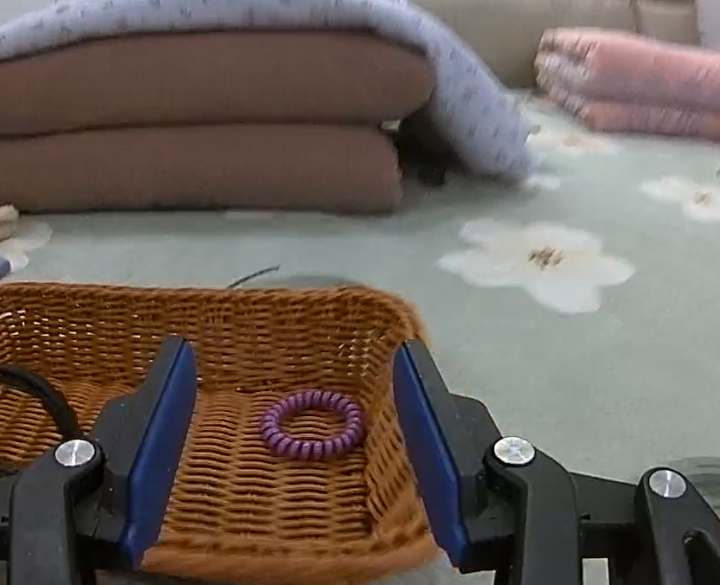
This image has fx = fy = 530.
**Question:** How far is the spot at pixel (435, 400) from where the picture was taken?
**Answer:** Roughly 10.3 cm.

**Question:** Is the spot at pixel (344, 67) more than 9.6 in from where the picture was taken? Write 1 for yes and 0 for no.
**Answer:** 1

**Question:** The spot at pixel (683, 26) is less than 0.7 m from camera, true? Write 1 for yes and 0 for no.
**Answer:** 0

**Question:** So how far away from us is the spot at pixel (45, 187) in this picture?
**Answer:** Roughly 57.2 cm.

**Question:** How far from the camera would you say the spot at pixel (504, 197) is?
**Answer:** Roughly 66.4 cm.

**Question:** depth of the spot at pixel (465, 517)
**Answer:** Roughly 7.7 cm.

